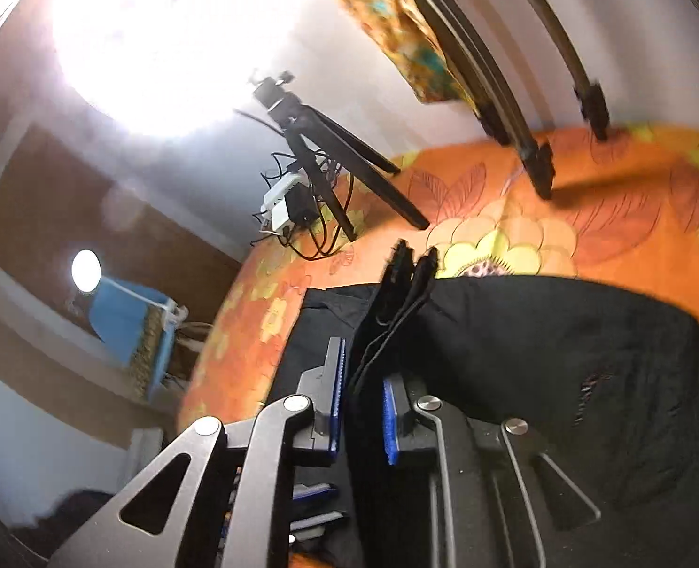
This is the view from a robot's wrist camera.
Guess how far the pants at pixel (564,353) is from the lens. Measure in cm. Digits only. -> 12.4
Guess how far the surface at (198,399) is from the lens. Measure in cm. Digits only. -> 53.7
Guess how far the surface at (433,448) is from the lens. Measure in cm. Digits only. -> 6.6
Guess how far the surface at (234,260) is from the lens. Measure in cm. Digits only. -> 181.1
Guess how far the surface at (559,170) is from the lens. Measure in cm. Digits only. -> 17.7
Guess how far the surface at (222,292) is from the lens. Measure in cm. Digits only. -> 177.1
